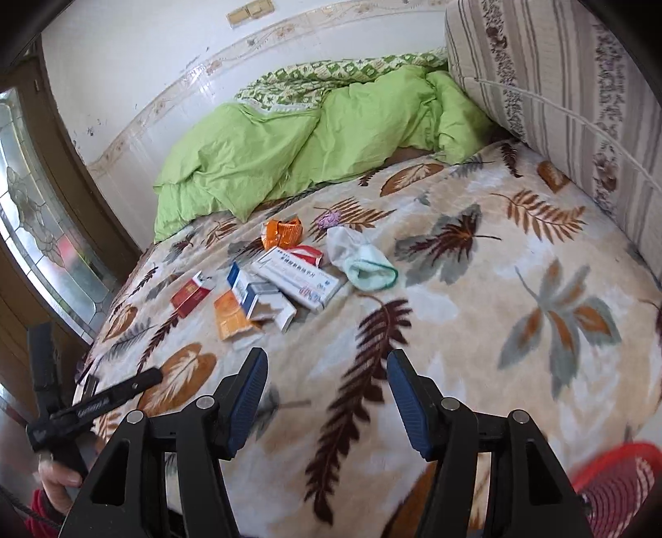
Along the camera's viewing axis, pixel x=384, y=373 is 21.3 cm out.
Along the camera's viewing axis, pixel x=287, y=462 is 18.2 cm out.
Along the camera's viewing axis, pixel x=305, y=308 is 31.7 cm out.
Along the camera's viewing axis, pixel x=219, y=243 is 55.4 cm out.
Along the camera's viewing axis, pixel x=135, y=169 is 87.5 cm out.
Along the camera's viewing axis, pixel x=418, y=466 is 14.6 cm out.
